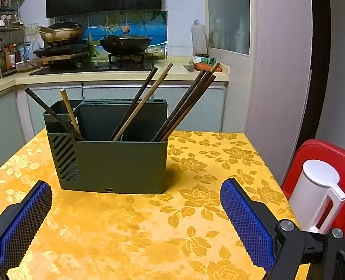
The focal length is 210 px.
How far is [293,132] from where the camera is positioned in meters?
0.883

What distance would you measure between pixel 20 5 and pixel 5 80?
83.2 cm

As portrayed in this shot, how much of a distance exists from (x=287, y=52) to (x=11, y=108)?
141.1cm

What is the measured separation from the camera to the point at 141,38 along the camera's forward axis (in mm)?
1071

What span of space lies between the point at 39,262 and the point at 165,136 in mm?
281

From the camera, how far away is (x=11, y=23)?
102.2cm

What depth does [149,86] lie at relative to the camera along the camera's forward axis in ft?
3.330

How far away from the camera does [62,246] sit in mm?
255

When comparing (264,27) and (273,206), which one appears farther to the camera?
(264,27)

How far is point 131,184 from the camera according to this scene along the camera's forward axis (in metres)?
0.373

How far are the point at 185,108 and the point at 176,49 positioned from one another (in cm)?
128.5

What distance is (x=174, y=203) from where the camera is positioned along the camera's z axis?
372 millimetres

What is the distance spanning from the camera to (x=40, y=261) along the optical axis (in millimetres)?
220

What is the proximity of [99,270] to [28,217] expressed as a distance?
21.5 cm

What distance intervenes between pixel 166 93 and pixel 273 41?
57.8 cm

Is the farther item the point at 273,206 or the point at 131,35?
the point at 131,35

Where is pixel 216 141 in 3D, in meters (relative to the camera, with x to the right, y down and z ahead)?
(0.128, 0.005, 0.599)

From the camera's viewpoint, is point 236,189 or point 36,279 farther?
point 36,279

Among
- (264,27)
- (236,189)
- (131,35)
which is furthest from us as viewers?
(131,35)

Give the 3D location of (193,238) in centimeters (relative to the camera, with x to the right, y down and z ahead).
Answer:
(3.8, 15.2, 30.2)

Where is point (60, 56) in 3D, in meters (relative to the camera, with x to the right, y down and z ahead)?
(-0.622, -0.478, 0.998)

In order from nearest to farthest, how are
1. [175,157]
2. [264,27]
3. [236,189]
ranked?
1. [236,189]
2. [175,157]
3. [264,27]

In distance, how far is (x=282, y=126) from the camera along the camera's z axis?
0.865 meters
